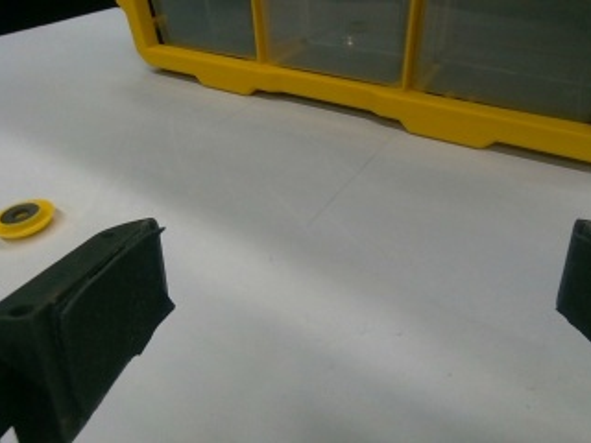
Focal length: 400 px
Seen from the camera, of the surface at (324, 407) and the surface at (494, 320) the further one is the surface at (494, 320).
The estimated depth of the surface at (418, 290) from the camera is 16.9 cm.
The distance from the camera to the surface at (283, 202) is 22.3 cm.
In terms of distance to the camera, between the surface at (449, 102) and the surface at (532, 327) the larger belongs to the surface at (449, 102).
